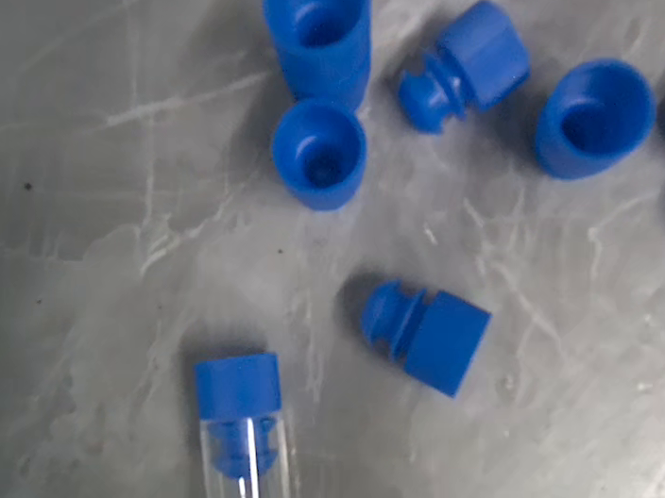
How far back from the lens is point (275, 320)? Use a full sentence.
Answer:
In camera coordinates, point (275, 320) has a depth of 5 inches.
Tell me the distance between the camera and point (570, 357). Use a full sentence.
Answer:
The z-distance from the camera to point (570, 357) is 5 inches.
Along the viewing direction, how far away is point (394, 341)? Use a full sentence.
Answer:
The distance between the lens and point (394, 341) is 4 inches.
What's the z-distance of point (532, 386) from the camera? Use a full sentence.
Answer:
The distance from the camera to point (532, 386) comes out to 5 inches.
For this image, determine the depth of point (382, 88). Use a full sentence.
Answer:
Relative to the camera, point (382, 88) sits at a depth of 5 inches.
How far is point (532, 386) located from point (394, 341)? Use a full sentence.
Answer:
The distance separating point (532, 386) and point (394, 341) is roughly 1 inch.
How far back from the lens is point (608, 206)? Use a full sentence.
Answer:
Seen from the camera, point (608, 206) lies at a depth of 5 inches.
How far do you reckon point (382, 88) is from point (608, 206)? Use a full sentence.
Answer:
The vector from point (382, 88) to point (608, 206) has a length of 2 inches.
